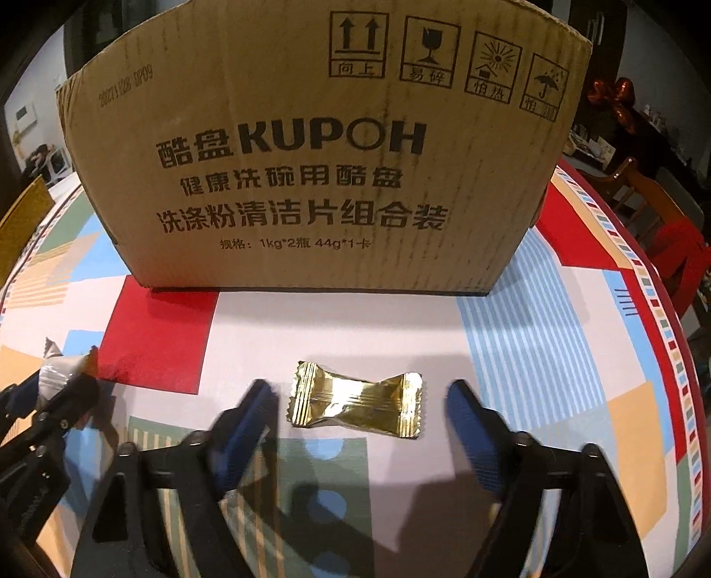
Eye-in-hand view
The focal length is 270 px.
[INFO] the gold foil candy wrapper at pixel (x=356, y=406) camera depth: 11.6 centimetres
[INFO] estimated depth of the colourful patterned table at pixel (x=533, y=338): 14.4 centimetres
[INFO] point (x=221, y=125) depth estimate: 7.2 centimetres
